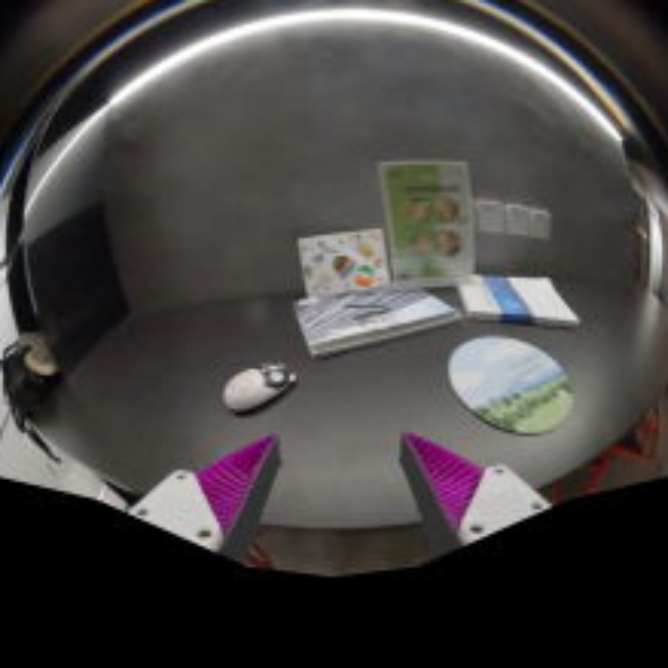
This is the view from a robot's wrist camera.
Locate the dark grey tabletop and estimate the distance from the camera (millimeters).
(175, 355), 501 millimeters
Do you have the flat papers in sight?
yes
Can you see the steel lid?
no
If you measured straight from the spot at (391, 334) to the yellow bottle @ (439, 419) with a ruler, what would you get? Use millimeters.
yellow bottle not found
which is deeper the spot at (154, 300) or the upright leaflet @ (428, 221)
the spot at (154, 300)
